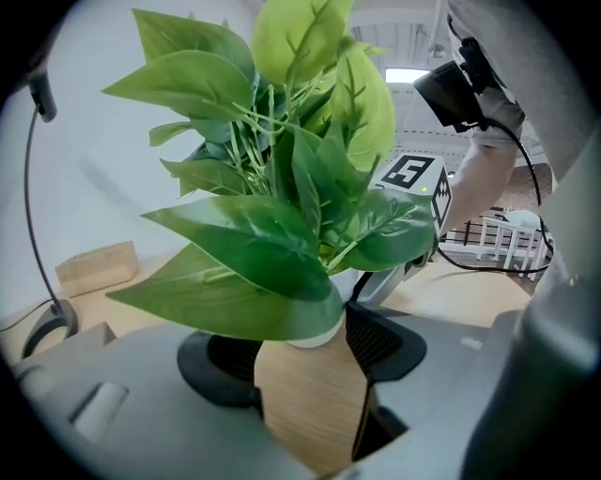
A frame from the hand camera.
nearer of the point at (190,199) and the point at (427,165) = the point at (427,165)
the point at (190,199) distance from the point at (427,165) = 659 mm
